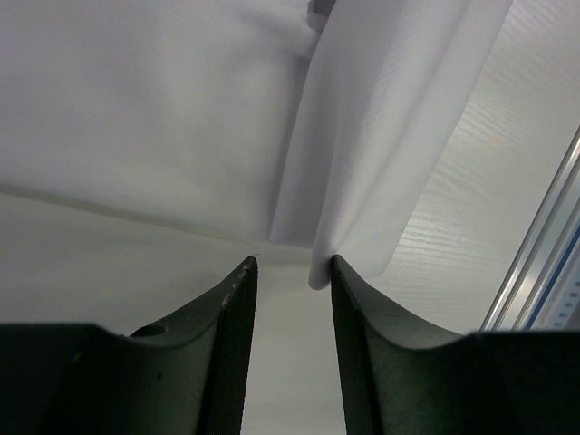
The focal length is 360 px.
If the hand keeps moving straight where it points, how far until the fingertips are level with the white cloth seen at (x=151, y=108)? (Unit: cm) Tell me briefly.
4 cm.
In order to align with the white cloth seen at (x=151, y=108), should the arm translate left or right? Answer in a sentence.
For the white cloth seen at (x=151, y=108), it's left.
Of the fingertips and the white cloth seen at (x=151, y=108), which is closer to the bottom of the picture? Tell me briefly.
The fingertips are nearer the bottom of the picture than the white cloth seen at (x=151, y=108).
